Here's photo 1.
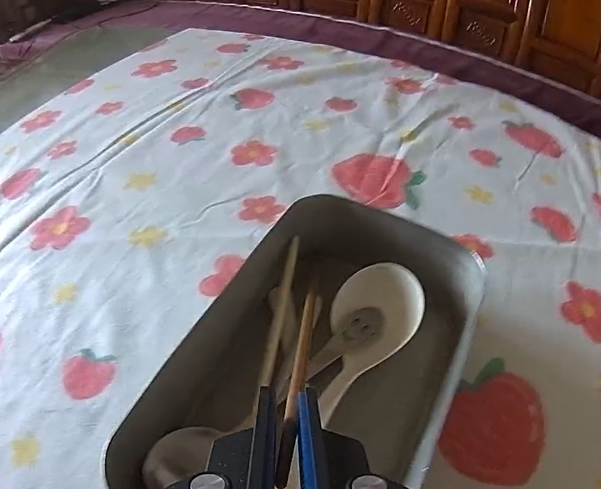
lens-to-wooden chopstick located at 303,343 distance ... 234 mm
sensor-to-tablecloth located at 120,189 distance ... 352 mm
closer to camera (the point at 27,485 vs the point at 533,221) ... the point at 27,485
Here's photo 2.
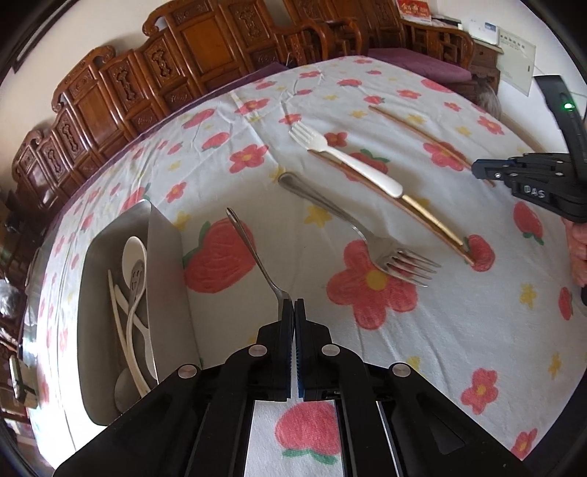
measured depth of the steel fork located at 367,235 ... 175 mm
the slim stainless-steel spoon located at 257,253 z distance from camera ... 190 mm
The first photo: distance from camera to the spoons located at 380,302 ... 249 mm
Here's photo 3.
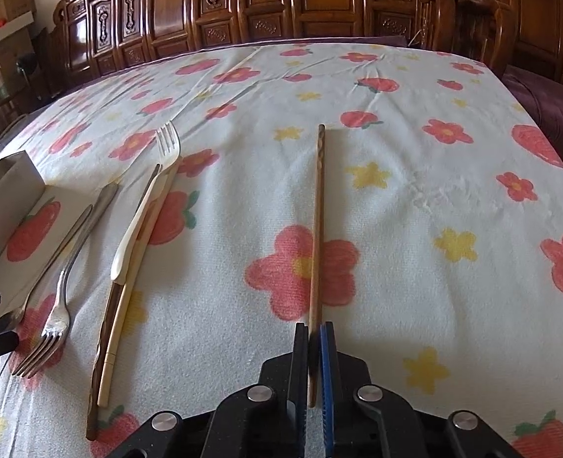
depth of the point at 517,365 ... 96 mm
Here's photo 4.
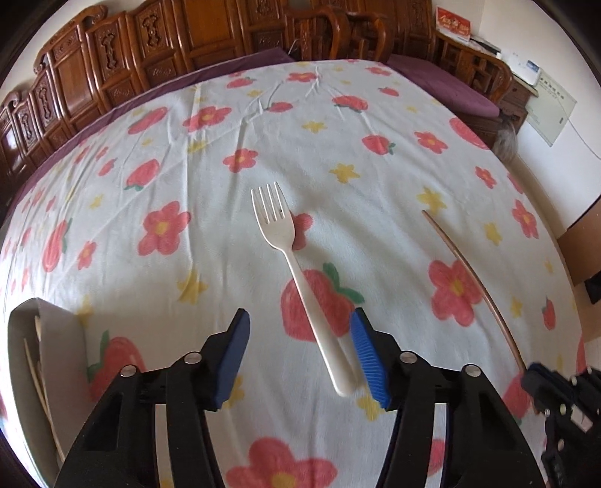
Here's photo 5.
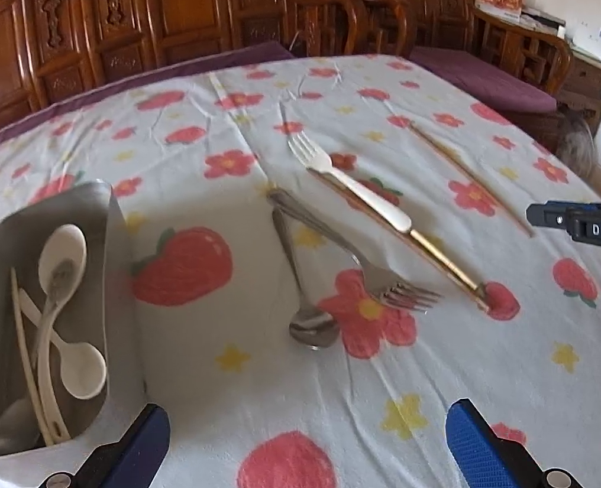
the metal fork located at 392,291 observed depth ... 238 mm
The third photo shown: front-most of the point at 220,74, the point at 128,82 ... the point at 220,74
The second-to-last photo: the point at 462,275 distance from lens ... 149 mm
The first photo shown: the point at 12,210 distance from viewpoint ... 334 mm
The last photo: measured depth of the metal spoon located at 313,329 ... 217 mm
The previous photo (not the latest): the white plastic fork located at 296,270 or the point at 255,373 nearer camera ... the point at 255,373
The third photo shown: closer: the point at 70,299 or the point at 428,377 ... the point at 428,377
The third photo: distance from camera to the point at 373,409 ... 67 mm
